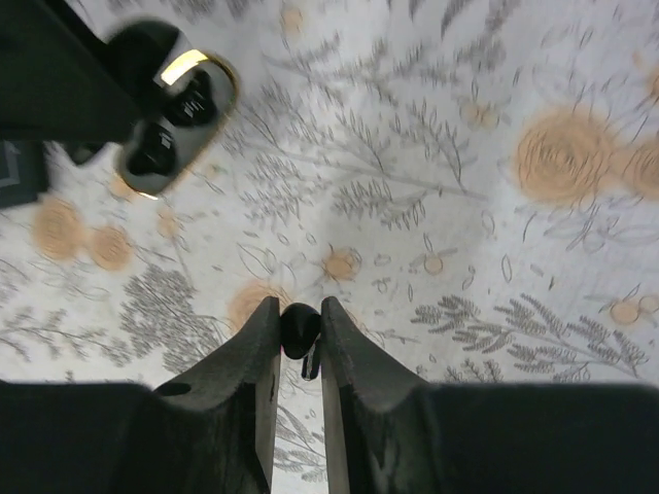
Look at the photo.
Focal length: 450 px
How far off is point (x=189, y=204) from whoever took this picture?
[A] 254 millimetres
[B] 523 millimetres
A
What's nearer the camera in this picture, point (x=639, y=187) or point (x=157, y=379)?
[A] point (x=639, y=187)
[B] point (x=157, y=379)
A
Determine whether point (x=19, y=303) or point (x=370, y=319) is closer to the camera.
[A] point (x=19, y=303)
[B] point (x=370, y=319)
B
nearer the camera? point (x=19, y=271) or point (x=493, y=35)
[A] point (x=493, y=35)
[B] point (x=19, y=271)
A
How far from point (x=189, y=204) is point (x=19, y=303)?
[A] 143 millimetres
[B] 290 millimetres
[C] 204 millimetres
A
